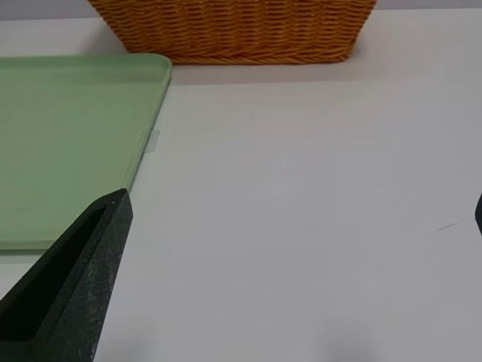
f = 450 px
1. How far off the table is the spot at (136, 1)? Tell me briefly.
Measured up from the table, the spot at (136, 1) is at 6.9 centimeters.
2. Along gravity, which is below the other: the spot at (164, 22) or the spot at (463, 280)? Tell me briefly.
Of the spot at (164, 22) and the spot at (463, 280), the spot at (463, 280) is lower.
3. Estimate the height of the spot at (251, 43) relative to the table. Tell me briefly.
The spot at (251, 43) is 2.4 centimeters above the table.
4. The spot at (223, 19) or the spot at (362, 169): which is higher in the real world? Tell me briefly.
Of the spot at (223, 19) and the spot at (362, 169), the spot at (223, 19) is higher.
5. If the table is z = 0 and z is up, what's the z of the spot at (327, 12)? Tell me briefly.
Measured up from the table, the spot at (327, 12) is at 5.6 centimeters.
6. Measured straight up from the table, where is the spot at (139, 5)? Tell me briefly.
Relative to the table, the height of the spot at (139, 5) is 6.6 centimeters.
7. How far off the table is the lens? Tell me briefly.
The camera is 18.7 centimeters above the table.
